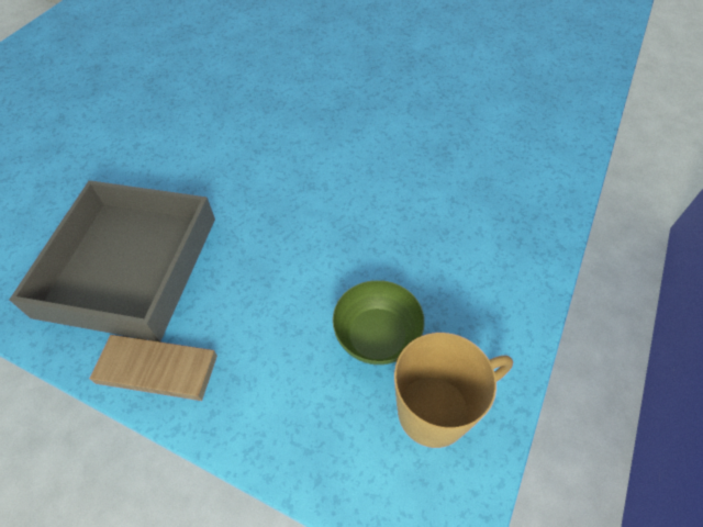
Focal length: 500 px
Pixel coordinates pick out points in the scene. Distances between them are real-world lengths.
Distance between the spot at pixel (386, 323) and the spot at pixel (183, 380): 236 mm
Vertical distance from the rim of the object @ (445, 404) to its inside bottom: 92 mm
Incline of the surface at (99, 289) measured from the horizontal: 0°
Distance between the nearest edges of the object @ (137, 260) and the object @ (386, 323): 199 mm
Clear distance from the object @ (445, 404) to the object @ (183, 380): 210 mm
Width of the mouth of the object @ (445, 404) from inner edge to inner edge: 90 mm
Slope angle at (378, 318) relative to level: 0°
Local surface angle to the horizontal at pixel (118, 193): 89°
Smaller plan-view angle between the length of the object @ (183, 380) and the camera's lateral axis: 9°
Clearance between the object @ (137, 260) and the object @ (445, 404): 281 mm
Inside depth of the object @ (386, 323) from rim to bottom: 35 mm
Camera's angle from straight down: 34°
